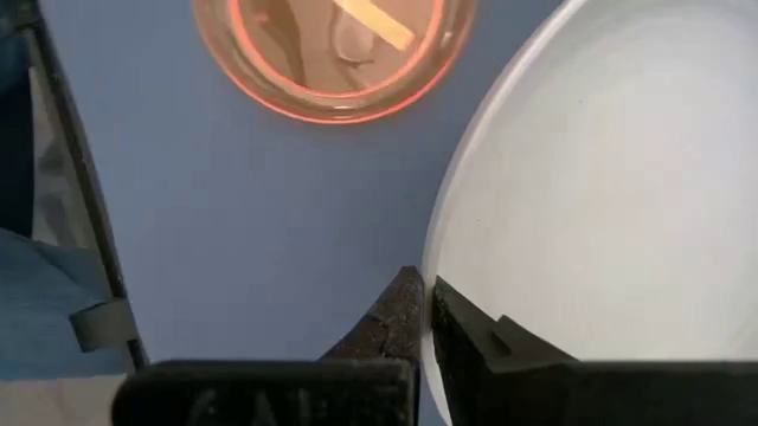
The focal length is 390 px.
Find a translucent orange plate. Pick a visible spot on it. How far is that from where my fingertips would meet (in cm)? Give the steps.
Where the fingertips would meet: at (418, 281), depth ≈ 10.9 cm
Translucent orange plate: at (335, 60), depth ≈ 22.6 cm
Ahead = object depth - fingertip depth = 22.6 - 10.9 = 11.7 cm
Right of the fingertips ≈ -3.7 cm
Down from the fingertips ≈ -11.0 cm
Total distance = √(ahead² + right² + down²) = √(11.7² + (-3.7)² + (-11.0)²) = 16.5 cm
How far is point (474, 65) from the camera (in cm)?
23.2
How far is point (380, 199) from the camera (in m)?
0.23
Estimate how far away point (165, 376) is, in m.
0.04
